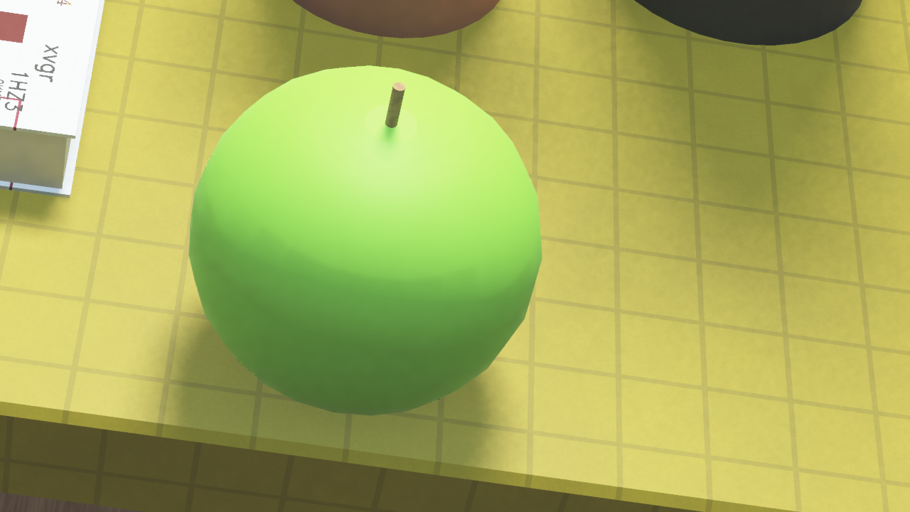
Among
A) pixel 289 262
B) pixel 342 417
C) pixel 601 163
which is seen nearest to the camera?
pixel 289 262

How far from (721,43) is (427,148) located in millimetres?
164

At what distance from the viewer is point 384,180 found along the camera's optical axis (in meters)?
0.489

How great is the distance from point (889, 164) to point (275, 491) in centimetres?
18.3

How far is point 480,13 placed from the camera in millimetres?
626

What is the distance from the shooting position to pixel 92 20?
1.883 feet

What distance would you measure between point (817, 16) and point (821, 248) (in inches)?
2.98

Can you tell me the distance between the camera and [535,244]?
511mm

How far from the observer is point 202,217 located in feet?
1.660

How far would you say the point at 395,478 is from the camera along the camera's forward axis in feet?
1.738

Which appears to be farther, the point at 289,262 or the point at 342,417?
the point at 342,417

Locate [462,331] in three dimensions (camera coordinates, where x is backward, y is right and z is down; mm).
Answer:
(-498, 1, 15)

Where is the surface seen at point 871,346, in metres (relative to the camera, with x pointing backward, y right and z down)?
(-0.574, 0.096, 0.021)

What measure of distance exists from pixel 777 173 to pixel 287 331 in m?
0.164

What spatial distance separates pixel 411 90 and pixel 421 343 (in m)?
0.053

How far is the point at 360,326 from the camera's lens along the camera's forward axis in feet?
1.606

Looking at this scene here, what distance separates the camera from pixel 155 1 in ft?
2.008

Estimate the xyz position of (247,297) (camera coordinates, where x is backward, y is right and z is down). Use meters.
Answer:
(-0.496, -0.041, 0.008)

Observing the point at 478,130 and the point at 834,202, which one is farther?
the point at 834,202

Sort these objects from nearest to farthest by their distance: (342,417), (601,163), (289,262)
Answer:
1. (289,262)
2. (342,417)
3. (601,163)

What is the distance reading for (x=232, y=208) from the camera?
19.54 inches

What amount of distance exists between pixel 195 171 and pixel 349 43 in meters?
0.061
